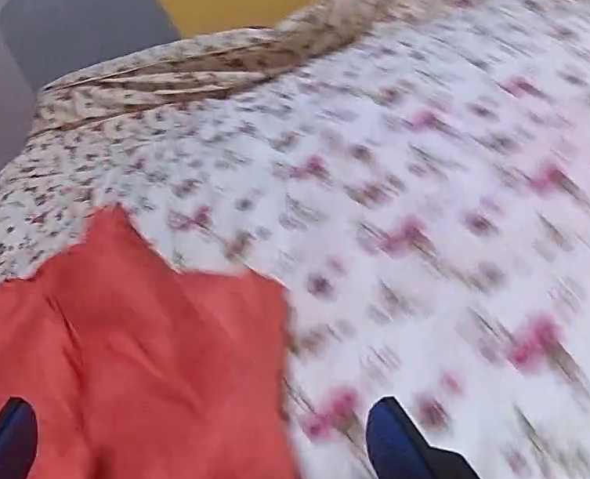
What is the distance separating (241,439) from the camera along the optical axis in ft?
0.574

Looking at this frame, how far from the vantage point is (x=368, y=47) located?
2.135 ft

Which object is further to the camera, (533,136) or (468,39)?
(468,39)

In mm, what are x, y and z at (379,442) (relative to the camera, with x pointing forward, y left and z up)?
(104, -21, -46)

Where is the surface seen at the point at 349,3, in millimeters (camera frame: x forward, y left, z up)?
(847, -121, 451)

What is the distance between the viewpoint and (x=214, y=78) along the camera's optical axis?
928 mm

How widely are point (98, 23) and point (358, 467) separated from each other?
1.029 meters

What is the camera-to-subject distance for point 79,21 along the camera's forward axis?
0.913 metres

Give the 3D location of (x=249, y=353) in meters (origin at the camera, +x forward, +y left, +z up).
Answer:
(0.213, 0.020, -0.051)

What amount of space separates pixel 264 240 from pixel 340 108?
0.157m

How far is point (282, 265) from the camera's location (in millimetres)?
298

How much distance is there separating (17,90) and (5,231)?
2.806 feet

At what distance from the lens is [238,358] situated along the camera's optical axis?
0.687ft

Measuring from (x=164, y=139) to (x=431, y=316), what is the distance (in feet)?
1.816

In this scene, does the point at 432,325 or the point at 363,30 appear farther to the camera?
the point at 363,30

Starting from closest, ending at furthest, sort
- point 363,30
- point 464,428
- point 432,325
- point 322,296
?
point 464,428, point 432,325, point 322,296, point 363,30

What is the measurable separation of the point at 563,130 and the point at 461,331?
166 millimetres

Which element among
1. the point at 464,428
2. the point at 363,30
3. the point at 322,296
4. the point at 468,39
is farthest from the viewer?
the point at 363,30

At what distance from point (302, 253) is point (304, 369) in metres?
0.088

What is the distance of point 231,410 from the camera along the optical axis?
0.187 metres

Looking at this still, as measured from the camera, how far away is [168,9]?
0.902 m

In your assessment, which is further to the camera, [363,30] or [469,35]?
[363,30]

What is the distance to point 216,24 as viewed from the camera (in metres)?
0.913
